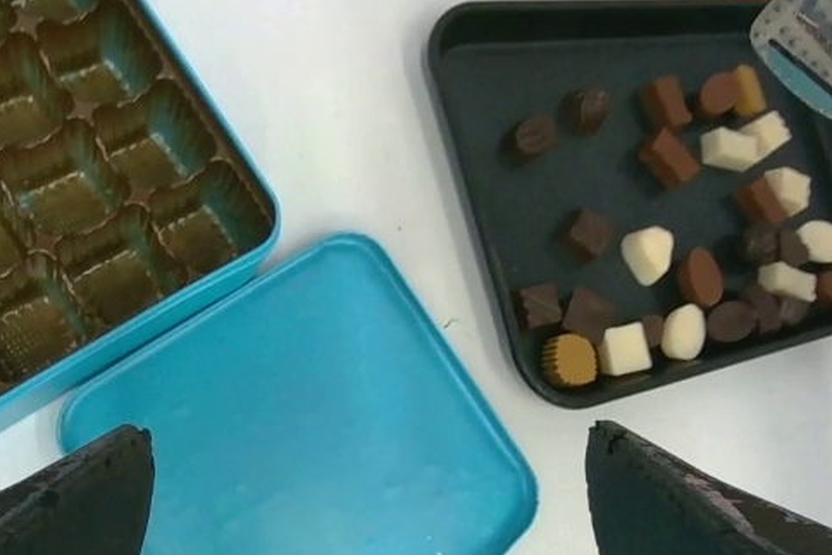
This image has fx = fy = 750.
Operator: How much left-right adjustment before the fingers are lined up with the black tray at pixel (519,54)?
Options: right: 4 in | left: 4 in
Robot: right: 4 in
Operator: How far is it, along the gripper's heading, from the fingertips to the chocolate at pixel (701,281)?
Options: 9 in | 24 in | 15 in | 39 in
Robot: 9 in
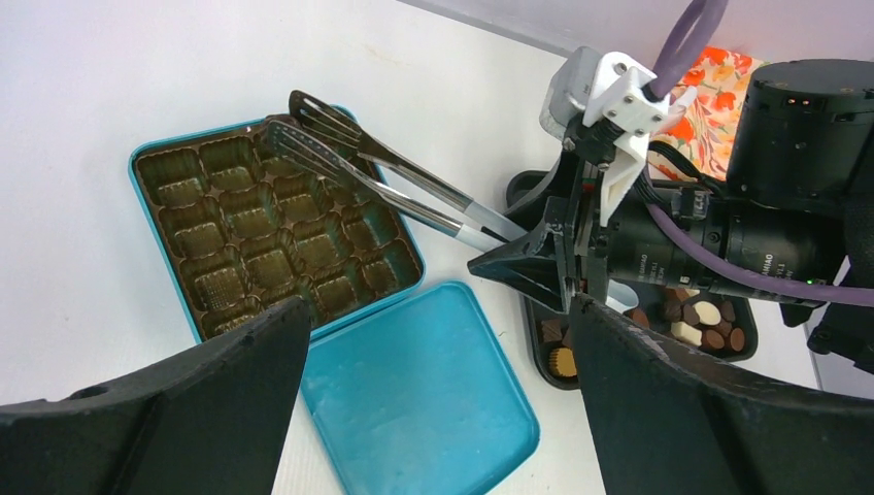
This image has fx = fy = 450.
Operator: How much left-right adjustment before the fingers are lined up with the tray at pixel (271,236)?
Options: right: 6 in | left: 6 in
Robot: left: 6 in
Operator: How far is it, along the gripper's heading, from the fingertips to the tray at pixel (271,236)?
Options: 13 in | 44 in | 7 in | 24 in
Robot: 7 in
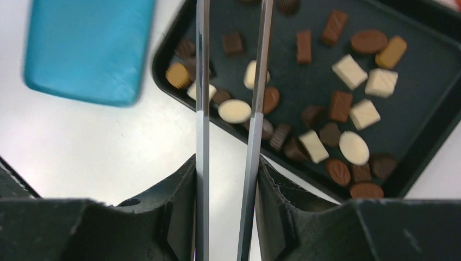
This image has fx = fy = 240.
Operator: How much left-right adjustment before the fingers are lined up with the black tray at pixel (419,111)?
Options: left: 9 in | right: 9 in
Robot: right: 9 in
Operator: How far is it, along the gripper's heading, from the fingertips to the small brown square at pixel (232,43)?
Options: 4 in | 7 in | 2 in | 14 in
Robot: 7 in
